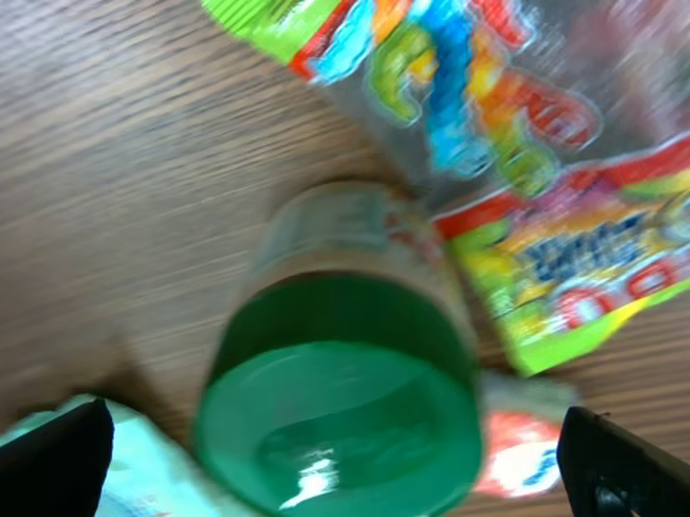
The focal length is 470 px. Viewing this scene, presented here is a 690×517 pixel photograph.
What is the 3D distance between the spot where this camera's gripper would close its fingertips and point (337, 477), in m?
0.018

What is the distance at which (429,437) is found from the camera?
4.02 inches

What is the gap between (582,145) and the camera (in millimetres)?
121

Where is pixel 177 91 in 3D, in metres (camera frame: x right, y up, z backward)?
(-0.054, 0.054, -0.148)

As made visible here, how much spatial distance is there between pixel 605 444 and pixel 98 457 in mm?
93

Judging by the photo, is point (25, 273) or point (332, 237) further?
point (25, 273)

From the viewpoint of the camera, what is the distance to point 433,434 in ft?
0.334

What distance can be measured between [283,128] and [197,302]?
8.2 cm

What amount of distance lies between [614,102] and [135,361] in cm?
20.3

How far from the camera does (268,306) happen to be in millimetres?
109

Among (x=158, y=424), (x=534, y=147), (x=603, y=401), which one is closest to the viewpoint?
(x=534, y=147)

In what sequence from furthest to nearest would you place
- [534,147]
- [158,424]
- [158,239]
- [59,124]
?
[158,424] → [158,239] → [59,124] → [534,147]

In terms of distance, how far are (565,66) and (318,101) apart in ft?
0.234

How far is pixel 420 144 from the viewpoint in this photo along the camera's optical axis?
0.136 m

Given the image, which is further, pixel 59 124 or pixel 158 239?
pixel 158 239

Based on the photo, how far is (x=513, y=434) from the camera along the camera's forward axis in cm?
17.8

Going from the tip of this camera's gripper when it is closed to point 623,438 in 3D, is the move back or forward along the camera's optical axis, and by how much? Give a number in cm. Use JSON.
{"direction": "back", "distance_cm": 1.9}

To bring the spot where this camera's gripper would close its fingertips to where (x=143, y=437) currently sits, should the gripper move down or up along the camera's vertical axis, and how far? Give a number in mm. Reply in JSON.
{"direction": "down", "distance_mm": 47}

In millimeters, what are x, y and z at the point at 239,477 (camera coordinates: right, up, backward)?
(-25, -51, -108)

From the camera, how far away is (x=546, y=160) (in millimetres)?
129

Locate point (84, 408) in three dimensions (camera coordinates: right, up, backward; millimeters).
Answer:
(-49, -28, -86)

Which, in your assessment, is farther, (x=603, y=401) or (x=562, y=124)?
(x=603, y=401)

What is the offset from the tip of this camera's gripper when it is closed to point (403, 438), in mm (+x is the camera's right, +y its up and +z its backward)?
(15, -5, -7)

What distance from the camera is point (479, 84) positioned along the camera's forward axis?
11.6 cm

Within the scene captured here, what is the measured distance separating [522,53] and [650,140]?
1.55 inches

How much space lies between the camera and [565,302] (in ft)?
0.513

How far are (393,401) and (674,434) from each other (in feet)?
0.616
